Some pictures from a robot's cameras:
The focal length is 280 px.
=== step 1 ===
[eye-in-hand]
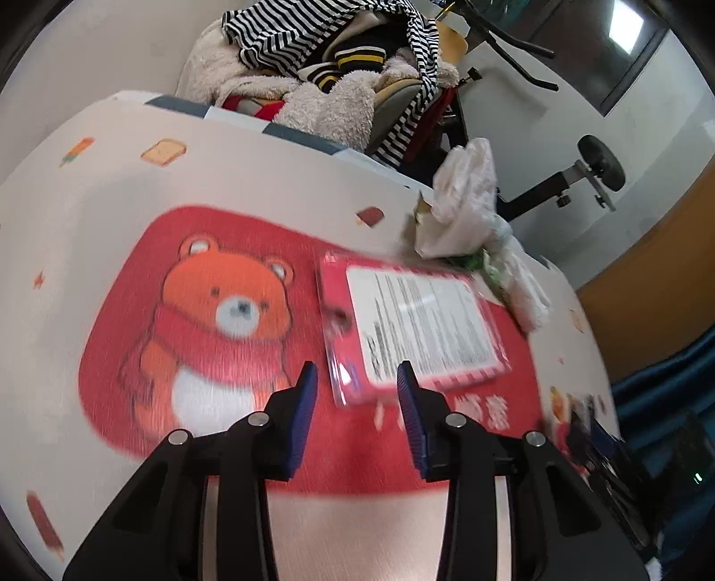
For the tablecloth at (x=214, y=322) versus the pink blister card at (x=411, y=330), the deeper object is the pink blister card.
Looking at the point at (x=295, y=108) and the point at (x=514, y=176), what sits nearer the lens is the point at (x=295, y=108).
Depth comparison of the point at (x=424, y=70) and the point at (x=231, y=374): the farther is the point at (x=424, y=70).
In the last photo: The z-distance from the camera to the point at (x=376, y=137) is 46 cm.
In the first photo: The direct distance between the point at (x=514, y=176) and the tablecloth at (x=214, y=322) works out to 120 cm.
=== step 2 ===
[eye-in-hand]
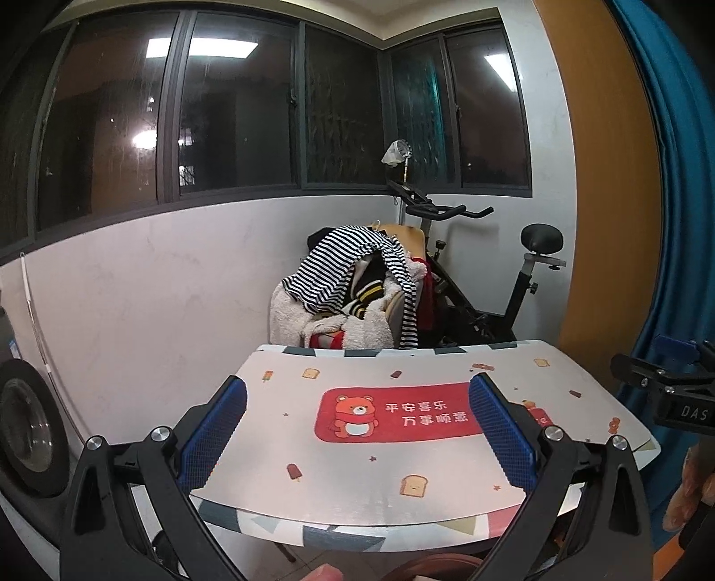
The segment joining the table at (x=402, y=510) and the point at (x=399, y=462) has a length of 10 cm.
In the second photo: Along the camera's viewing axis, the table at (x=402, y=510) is 32 cm out.
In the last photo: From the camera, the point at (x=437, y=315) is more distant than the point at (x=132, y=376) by 53 cm.
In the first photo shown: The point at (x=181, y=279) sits 15 cm from the camera.
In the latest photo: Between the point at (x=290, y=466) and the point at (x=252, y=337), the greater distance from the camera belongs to the point at (x=252, y=337).
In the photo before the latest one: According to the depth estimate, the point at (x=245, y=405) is 13 cm from the camera.
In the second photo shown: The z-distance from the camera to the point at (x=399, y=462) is 41 cm.
